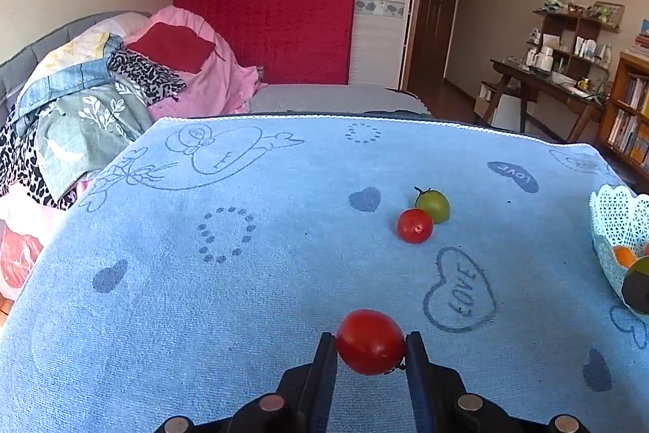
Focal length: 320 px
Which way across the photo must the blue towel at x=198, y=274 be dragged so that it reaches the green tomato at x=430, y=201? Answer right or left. Right
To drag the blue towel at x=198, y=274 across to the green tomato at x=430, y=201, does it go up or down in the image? Up
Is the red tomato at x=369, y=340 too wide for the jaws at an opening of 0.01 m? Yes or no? Yes
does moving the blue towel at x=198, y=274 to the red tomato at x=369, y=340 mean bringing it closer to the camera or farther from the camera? Closer
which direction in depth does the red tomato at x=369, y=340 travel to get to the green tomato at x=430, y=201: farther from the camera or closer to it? Farther
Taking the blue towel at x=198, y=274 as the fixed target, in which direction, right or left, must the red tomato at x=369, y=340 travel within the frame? Left
